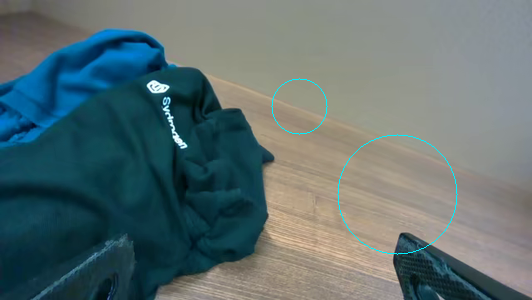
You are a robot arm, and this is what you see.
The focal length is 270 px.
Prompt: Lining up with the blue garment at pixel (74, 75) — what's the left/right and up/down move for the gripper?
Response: left: 0.214 m, up: 0.016 m

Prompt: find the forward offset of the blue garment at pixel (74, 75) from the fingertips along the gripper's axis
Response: about 0.233 m

